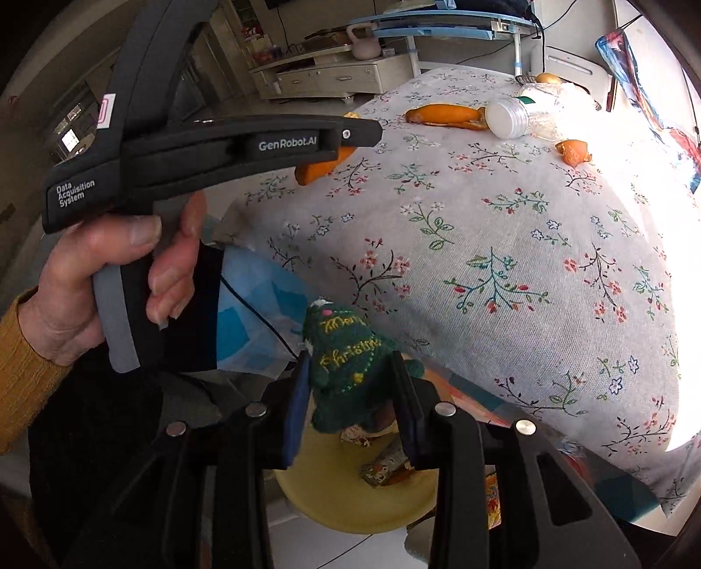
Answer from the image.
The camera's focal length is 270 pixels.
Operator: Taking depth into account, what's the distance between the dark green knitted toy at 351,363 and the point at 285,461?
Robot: 0.061 meters.
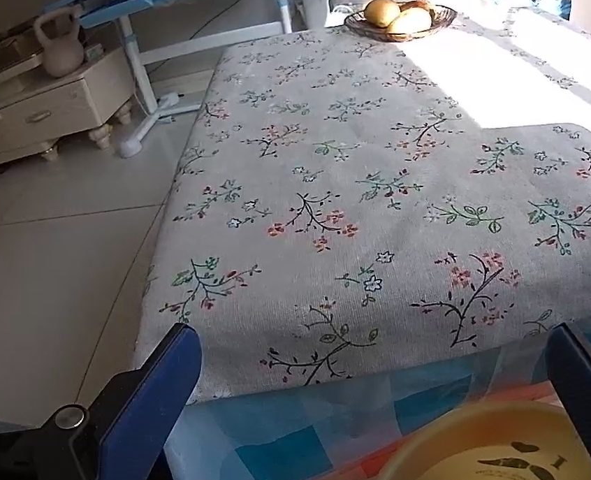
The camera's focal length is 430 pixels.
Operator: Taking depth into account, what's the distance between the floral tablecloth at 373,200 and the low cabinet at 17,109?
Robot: 1.665 meters.
